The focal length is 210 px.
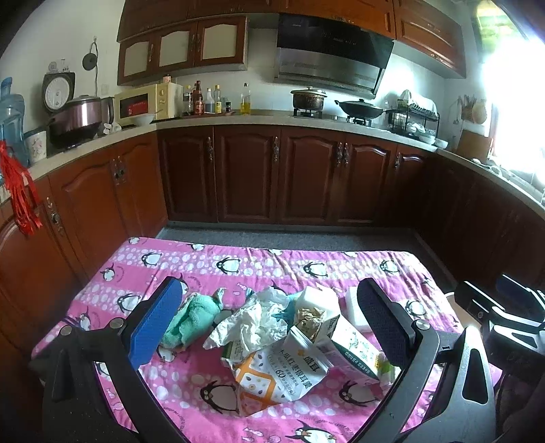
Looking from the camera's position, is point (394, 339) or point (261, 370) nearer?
point (394, 339)

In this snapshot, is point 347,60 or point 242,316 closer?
point 242,316

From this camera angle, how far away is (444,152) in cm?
105.7

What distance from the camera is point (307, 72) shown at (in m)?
1.346

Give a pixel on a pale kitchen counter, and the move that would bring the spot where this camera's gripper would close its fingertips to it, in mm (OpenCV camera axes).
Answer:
(259, 119), offset (-64, -632, 979)

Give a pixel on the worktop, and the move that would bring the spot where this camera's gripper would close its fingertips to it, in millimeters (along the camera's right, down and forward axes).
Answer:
(238,269), offset (-67, 63, 306)

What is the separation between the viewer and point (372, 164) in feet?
4.076

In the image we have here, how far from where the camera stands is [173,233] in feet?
4.491

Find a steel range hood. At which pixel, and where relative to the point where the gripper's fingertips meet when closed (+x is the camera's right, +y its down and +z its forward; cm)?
[330, 58], offset (47.5, -133.5, 110.0)

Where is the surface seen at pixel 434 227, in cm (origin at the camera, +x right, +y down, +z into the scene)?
(124.4, 2.7, 124.3)

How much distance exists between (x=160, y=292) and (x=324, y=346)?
205mm

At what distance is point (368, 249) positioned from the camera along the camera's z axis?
136.2cm

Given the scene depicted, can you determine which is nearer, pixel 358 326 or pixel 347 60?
pixel 358 326

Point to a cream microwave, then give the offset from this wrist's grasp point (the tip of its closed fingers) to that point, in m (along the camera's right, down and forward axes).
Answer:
[146, 104], offset (-0.882, -0.884, 1.003)

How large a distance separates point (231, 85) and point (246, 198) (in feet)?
3.207

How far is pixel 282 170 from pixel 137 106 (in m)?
1.176

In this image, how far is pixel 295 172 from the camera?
128.0 cm

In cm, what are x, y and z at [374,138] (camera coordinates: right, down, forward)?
(66.9, -54.3, 115.5)

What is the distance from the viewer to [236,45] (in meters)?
1.056

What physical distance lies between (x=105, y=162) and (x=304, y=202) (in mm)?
1192

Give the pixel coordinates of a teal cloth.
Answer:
(190,317)

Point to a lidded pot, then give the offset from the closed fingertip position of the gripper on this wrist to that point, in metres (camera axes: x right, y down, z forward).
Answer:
(308, 99), offset (0.252, -0.854, 1.071)

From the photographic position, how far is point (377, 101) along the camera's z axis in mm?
1461
